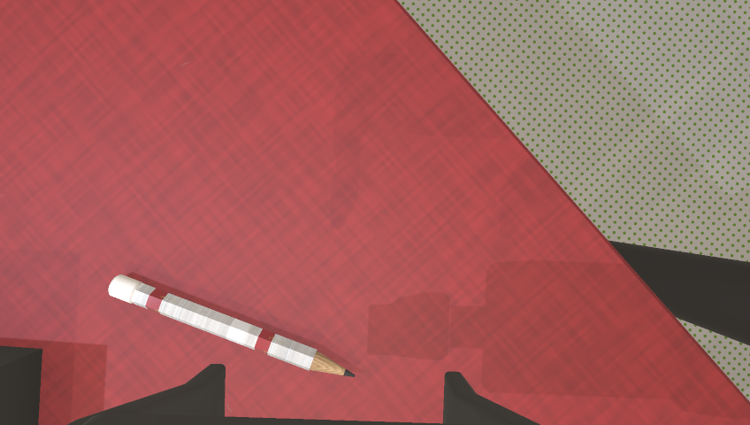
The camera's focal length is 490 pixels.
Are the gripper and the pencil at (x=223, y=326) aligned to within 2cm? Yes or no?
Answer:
No
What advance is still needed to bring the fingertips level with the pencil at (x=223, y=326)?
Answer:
6.8cm
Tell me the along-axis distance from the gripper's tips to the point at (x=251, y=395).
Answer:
7.7cm
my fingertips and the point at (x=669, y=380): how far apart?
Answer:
17.3cm
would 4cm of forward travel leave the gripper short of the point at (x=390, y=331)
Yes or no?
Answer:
Yes
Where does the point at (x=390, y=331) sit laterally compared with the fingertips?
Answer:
Right by 2.1cm
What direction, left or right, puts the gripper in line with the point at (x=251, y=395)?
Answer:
Left
